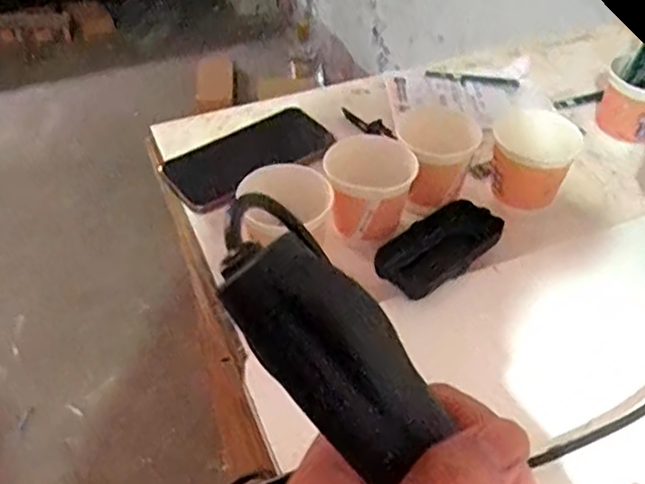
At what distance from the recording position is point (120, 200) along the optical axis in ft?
5.392

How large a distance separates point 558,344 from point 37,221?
1.374 meters

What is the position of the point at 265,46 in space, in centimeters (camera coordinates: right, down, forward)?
(-19.8, -67.6, 224.2)

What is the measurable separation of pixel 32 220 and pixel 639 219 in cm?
137.9

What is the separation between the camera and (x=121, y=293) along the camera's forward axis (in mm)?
1568

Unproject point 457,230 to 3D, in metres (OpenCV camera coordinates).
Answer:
(0.108, -0.009, 0.518)

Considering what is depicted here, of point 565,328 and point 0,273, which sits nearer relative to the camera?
point 565,328

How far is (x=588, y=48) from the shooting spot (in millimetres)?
758

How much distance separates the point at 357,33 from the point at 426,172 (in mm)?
1345

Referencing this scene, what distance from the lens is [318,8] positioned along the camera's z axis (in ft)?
6.479

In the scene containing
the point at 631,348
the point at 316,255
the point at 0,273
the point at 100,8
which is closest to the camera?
the point at 316,255

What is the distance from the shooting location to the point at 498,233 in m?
0.514

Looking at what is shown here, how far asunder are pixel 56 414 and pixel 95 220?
0.529 metres

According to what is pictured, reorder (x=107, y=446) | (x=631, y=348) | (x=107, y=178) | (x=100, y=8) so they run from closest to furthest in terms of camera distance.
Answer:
(x=631, y=348), (x=107, y=446), (x=107, y=178), (x=100, y=8)

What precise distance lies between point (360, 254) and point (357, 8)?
4.418ft

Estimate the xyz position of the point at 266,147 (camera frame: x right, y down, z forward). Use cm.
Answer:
(-5.8, -9.6, 66.0)

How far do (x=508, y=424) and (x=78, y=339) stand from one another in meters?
1.533

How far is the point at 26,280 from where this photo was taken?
1.459 meters

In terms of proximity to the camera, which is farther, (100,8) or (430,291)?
(100,8)

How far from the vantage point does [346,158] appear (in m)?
0.512

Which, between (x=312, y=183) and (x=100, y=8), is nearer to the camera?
(x=312, y=183)

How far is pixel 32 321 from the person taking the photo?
144.8 cm

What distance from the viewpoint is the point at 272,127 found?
2.131 feet
